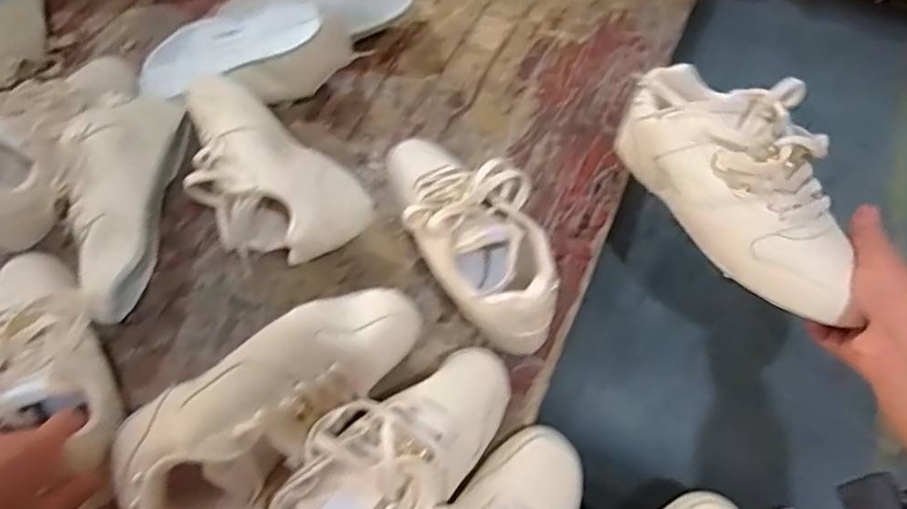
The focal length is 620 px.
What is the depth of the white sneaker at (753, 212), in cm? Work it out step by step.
Edge pixels: (640, 78), (861, 323)
Actual size across the line of sight ≈ 25.5 cm
Size in pixels = √((861 − 640)² + (323 − 78)²) = 330 px
Depth = focal length × actual size ÷ size in pixels = 620 × 25.5 ÷ 330 = 47.9 cm
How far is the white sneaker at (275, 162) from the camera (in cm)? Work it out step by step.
Edge pixels: (186, 94), (360, 233)
Actual size across the line of sight ≈ 20.9 cm
Size in pixels = √((360 − 186)² + (233 − 94)²) = 223 px
Depth = focal length × actual size ÷ size in pixels = 620 × 20.9 ÷ 223 = 58.1 cm
